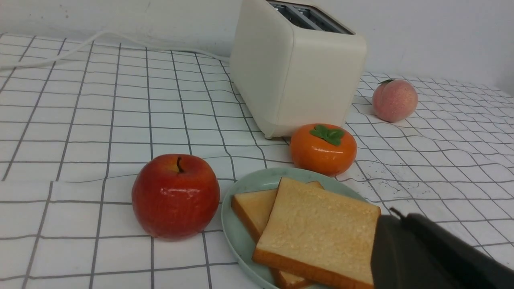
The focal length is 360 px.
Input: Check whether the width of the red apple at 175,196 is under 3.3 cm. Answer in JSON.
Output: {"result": false}
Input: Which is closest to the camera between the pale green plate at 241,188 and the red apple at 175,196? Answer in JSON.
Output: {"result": "red apple"}
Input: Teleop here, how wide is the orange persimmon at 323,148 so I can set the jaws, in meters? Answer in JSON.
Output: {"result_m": 0.087}
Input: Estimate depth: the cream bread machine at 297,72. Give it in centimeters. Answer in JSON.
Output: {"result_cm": 44.9}
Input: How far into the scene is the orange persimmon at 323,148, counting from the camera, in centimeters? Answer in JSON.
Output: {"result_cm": 45.1}
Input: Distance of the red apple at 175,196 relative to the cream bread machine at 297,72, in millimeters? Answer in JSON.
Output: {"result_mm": 230}
